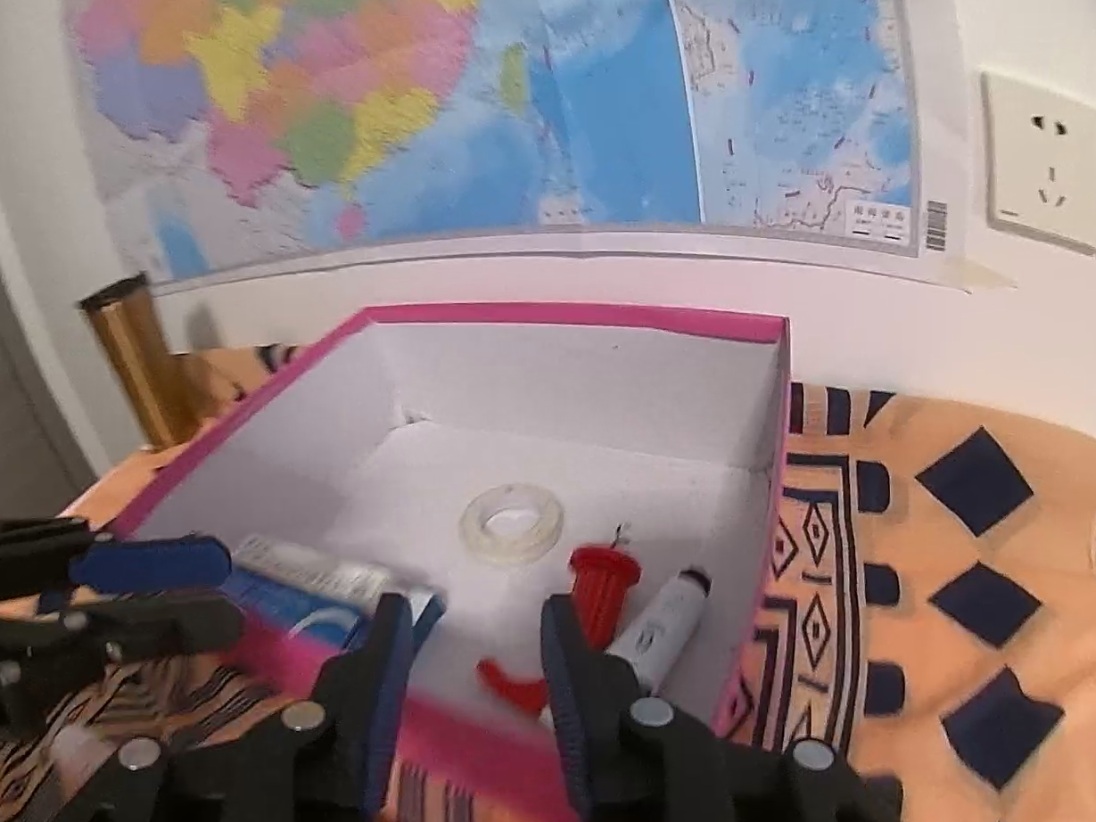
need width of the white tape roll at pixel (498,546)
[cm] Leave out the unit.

6.1

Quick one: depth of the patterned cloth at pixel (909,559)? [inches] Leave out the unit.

9.2

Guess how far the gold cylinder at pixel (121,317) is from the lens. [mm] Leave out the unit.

456

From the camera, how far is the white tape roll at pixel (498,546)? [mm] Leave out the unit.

309

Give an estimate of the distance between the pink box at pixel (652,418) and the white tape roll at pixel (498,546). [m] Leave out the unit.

0.123

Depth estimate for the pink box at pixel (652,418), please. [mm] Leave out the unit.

325

